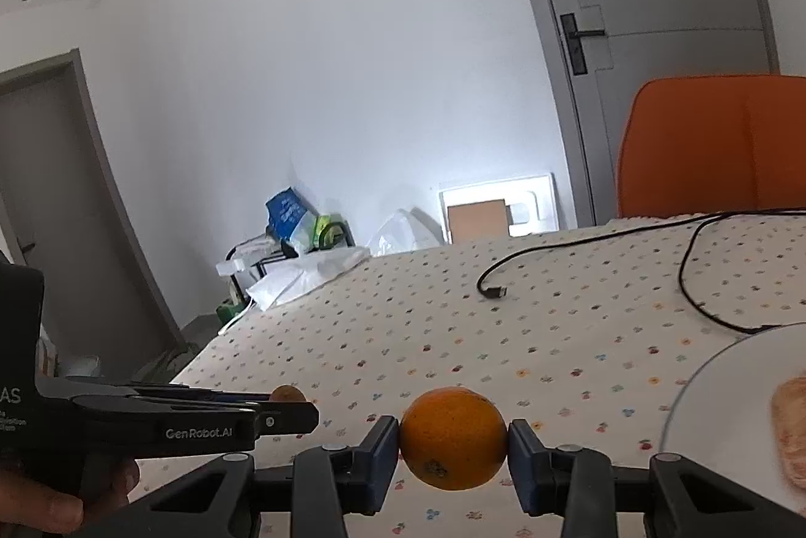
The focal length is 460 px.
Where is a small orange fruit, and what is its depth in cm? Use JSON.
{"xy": [451, 431], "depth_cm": 12.6}
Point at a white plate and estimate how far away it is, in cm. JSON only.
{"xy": [719, 423], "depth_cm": 19.2}
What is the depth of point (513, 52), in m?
1.475
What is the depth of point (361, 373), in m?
0.367
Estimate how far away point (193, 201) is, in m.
2.198
